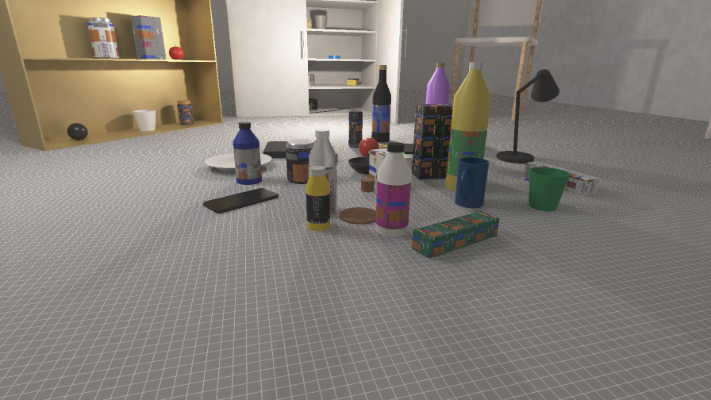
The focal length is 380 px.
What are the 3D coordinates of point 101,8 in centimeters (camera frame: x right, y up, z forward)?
(-104.7, 78.9, 156.4)

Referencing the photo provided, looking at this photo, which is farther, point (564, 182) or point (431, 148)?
point (431, 148)

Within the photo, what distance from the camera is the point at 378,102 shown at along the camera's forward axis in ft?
4.99

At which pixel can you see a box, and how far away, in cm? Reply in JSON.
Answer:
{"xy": [454, 233], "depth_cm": 64.7}

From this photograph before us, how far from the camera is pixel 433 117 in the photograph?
1011mm

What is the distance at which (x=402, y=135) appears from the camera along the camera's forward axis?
1.74 m

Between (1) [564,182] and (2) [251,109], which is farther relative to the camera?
(2) [251,109]

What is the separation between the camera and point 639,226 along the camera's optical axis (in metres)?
0.77

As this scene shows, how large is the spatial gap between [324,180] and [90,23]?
1405 millimetres

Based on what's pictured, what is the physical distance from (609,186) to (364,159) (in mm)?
679

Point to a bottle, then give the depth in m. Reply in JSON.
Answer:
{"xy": [393, 193], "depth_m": 0.683}

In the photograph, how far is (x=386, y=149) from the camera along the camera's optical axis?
1.06 metres

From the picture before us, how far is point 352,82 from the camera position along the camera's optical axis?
2.49 meters

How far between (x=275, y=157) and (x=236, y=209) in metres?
0.48

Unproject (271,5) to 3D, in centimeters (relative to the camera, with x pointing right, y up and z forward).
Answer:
(-45.6, 106.2, 207.1)

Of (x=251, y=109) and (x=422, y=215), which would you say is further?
(x=251, y=109)

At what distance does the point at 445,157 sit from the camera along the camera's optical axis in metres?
1.06

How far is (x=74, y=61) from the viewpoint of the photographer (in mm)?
1517

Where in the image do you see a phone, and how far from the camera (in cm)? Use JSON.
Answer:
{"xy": [240, 200], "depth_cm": 86.3}

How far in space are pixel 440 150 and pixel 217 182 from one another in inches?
24.01

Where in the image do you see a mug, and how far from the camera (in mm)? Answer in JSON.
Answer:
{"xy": [471, 182], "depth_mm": 840}
